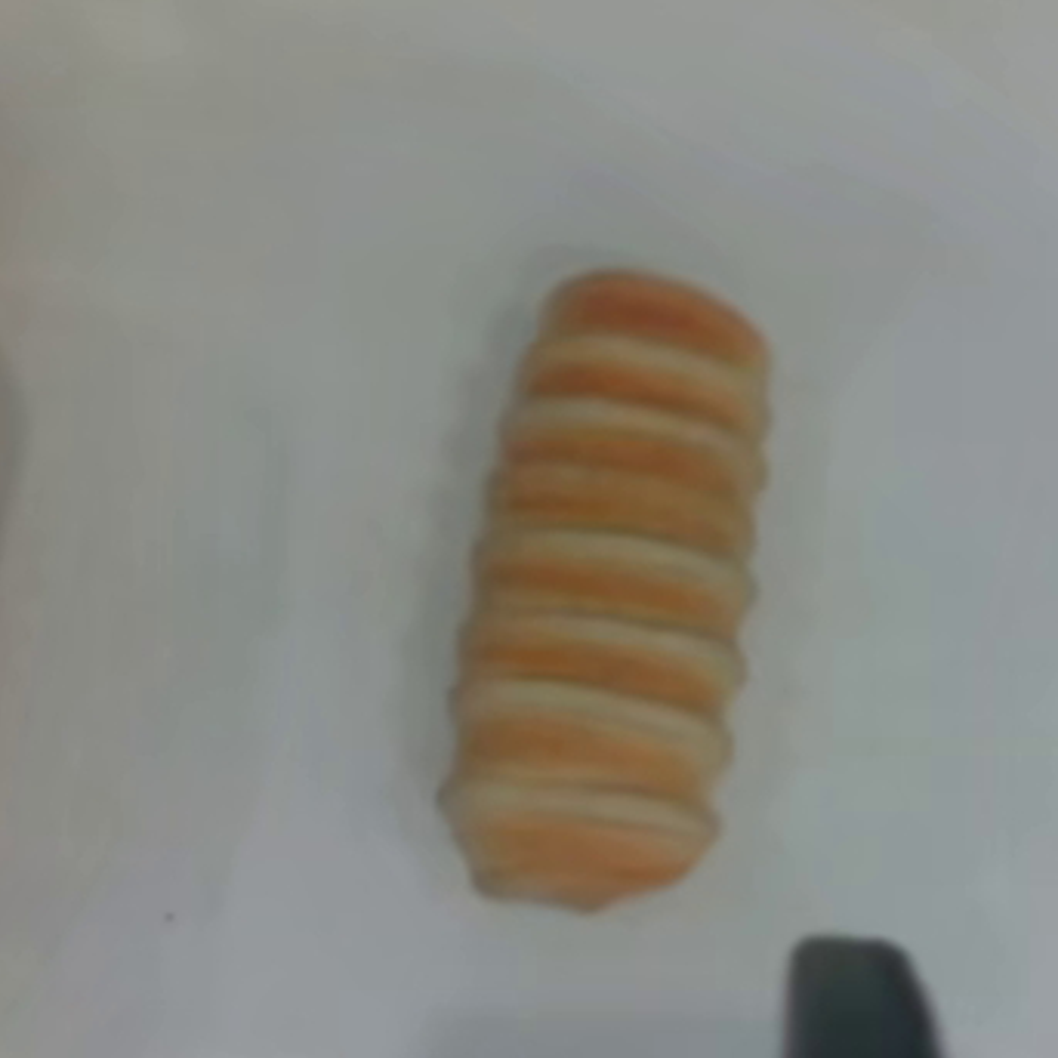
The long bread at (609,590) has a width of 6.1 cm.
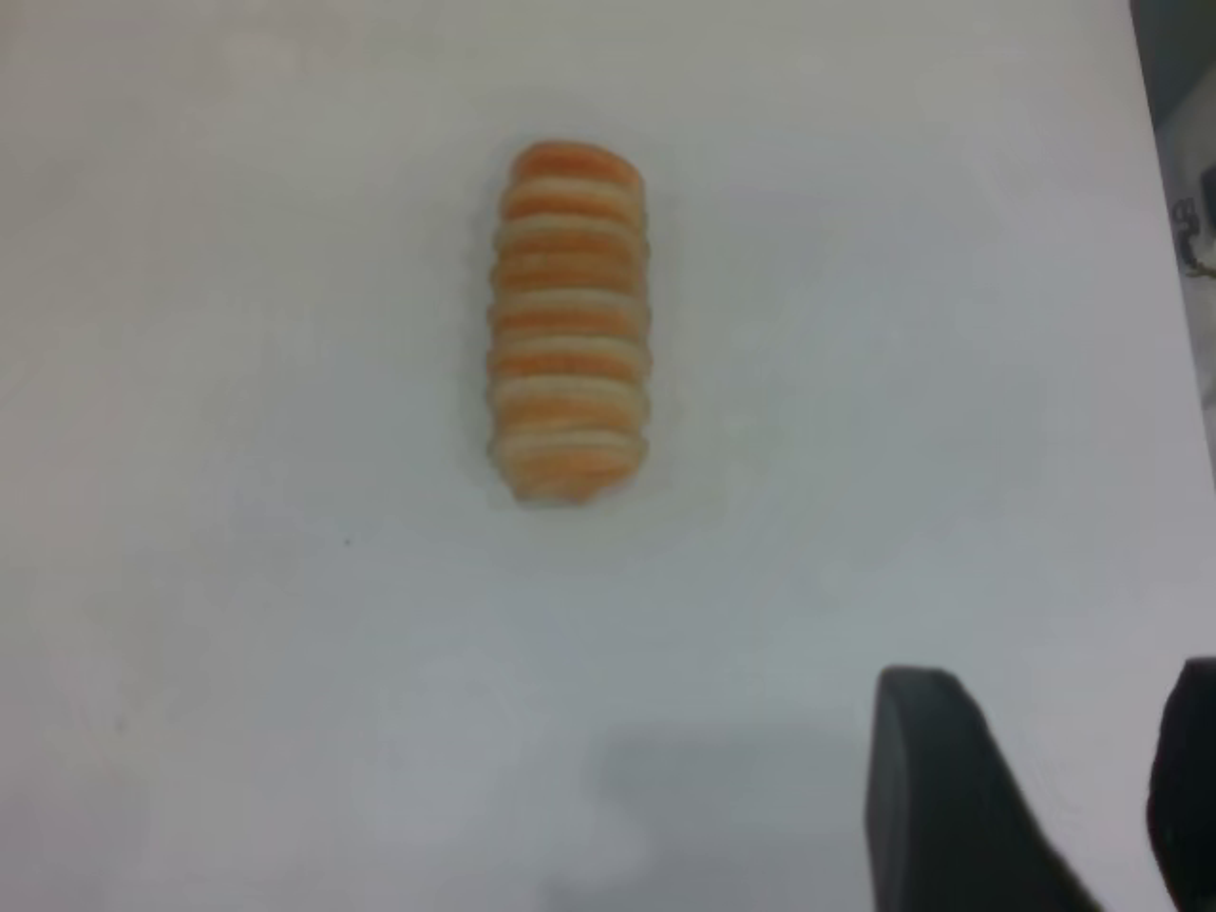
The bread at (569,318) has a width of 6.3 cm.
